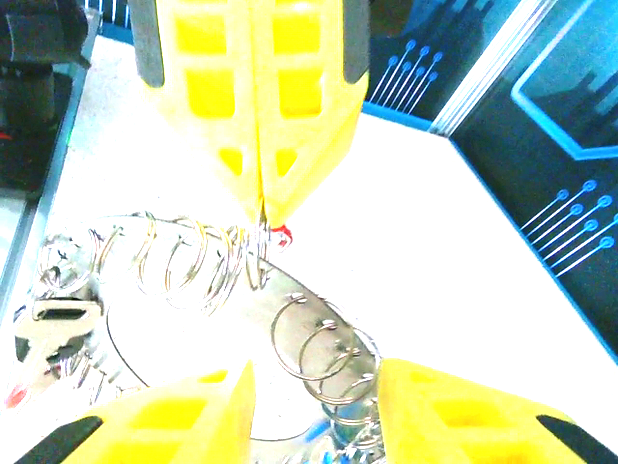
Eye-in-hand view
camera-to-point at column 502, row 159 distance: 778 mm
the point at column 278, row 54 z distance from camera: 81 mm
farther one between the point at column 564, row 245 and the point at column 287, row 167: The point at column 564, row 245
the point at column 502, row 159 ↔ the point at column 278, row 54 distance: 815 mm
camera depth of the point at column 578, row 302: 626 mm
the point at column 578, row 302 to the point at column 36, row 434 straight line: 733 mm
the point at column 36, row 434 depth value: 223 mm
